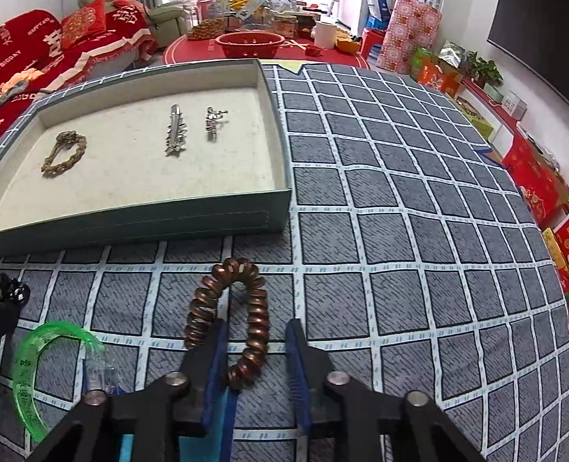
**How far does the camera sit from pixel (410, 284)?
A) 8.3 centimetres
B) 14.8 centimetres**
B)

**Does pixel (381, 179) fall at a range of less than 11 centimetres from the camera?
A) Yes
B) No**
B)

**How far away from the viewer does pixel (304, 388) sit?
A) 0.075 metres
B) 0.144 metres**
A)

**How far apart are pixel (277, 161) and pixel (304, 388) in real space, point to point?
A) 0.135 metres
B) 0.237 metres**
A)

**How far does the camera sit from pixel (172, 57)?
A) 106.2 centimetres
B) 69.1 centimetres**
B)

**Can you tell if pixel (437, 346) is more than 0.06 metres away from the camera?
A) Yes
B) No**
A)

